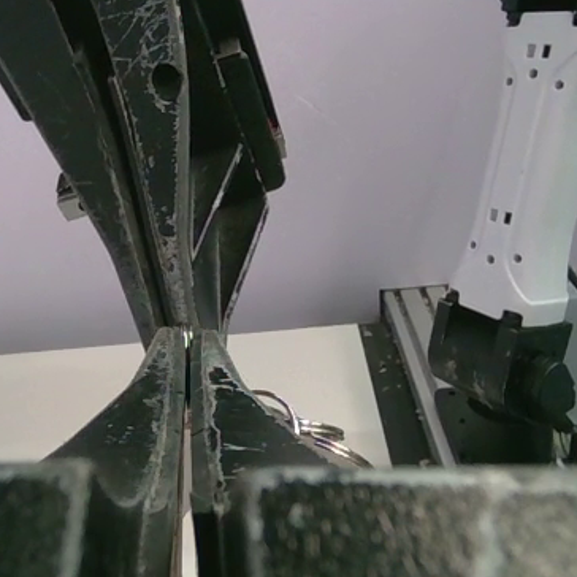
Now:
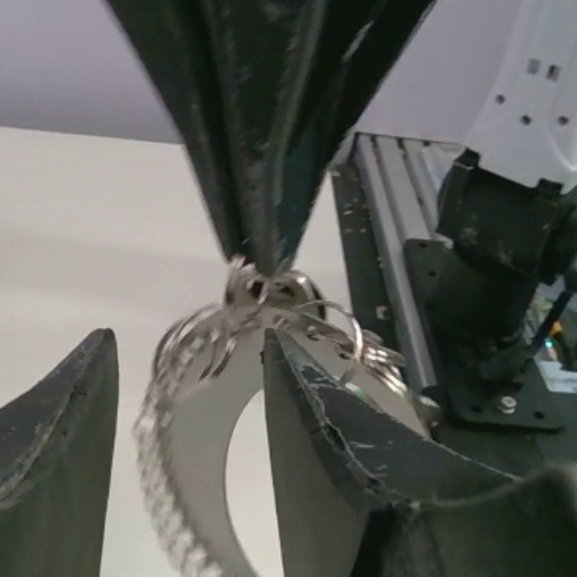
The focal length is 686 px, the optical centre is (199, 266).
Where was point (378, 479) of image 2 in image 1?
on the gripper
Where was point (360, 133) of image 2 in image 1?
[385, 290]
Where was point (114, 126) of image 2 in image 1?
hidden
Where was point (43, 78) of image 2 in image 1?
[97, 299]
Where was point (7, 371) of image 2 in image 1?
out of view
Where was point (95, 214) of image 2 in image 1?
hidden
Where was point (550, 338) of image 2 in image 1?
out of view
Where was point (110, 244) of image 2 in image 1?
hidden
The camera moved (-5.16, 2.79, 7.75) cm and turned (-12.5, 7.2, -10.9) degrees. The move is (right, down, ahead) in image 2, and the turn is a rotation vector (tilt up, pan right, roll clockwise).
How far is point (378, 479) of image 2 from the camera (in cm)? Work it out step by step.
Match in image 1: it moves with the camera, so can't triangulate
Depth ≈ 7.1 cm
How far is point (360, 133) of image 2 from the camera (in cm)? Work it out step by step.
Match in image 1: (385, 290)
Lens distortion: small
With the camera's turn undone = (385, 290) rotated by (12.5, -7.2, 10.9) degrees = (303, 167)
Shift in x = 303 - 360 = -57 px
Pixels from centre = 303 - 199 = 104 px
Depth = (focal length × move right - pixels from centre × move ahead) / shift = (686 × (-5.16) - 104 × 7.75) / (-57) = (-3539.76 - 806) / (-57) = -4345.76 / (-57) = 76.2 cm
